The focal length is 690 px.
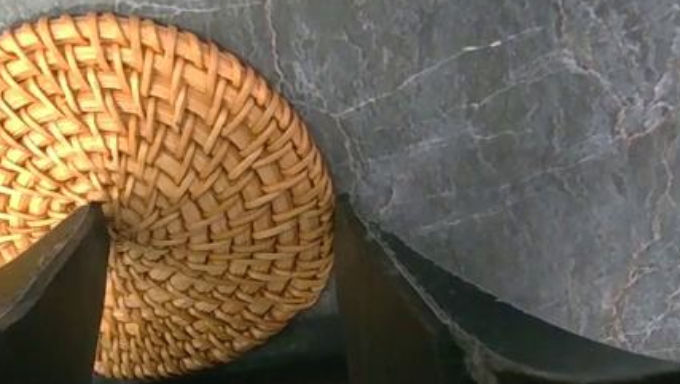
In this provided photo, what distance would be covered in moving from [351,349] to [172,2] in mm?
72

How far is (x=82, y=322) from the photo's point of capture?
4.31 inches

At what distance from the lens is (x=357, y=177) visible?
152mm

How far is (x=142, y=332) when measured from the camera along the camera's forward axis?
0.166 meters

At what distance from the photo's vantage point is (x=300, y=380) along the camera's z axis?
17.5 centimetres

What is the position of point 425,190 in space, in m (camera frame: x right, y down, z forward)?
(0.018, -0.001, 0.155)

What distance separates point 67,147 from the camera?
0.139 m

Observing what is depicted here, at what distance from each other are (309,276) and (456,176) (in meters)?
0.040

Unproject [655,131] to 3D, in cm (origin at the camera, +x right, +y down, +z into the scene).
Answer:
(6.2, -1.3, 14.9)

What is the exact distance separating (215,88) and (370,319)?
0.183 ft

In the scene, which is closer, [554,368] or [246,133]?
[554,368]

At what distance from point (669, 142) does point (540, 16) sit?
0.131ft

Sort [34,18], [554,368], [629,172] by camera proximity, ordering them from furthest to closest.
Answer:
[629,172] > [34,18] > [554,368]

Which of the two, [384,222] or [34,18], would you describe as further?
[384,222]

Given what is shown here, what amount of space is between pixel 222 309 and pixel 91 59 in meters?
0.067

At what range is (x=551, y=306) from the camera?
0.574 ft

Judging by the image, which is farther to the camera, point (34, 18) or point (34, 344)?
point (34, 18)

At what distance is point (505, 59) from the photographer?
0.455 feet

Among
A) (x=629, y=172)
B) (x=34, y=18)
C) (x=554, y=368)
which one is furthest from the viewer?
(x=629, y=172)

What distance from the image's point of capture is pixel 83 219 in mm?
124

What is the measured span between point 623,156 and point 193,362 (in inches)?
4.29

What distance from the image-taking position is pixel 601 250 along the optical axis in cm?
16.6

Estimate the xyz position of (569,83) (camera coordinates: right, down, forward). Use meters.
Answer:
(0.044, -0.022, 0.142)
